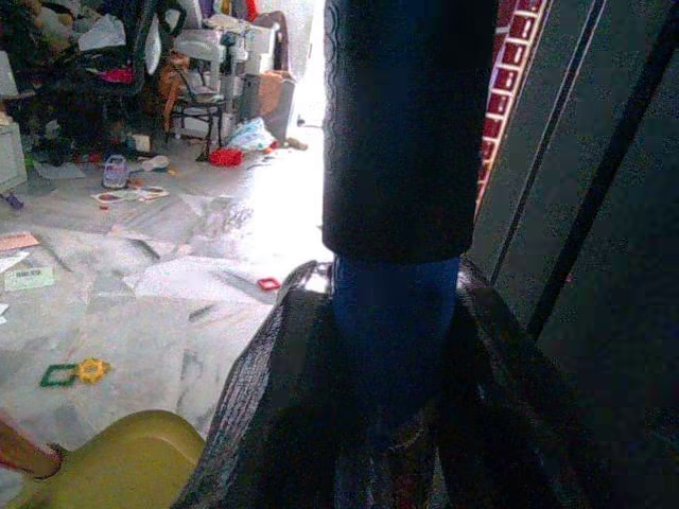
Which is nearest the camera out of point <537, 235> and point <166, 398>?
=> Point <537, 235>.
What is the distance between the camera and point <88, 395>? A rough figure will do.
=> 1030 millimeters.
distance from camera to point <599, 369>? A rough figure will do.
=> 398 millimeters.
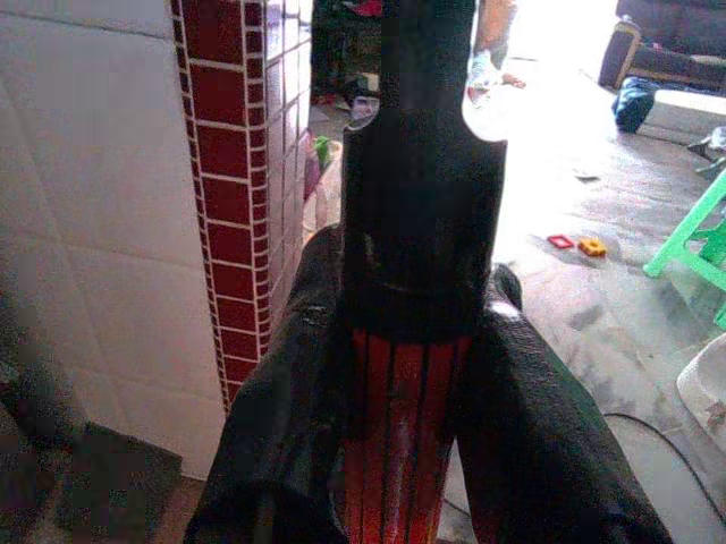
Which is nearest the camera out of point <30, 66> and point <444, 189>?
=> Point <444, 189>.
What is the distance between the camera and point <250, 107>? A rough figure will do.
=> 359 millimeters.
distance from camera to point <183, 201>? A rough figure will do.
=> 426 millimeters.
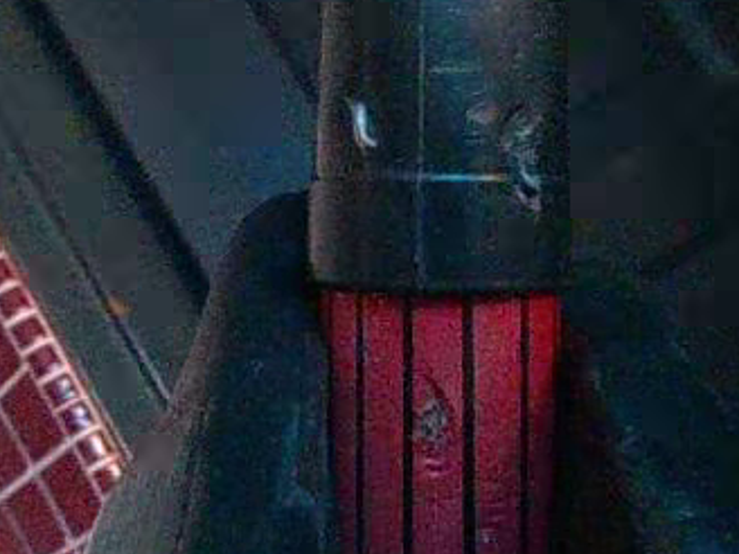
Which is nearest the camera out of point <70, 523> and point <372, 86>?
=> Point <372, 86>.
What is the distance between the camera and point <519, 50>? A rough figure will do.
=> 68 millimeters.
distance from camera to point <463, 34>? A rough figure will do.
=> 67 millimeters.
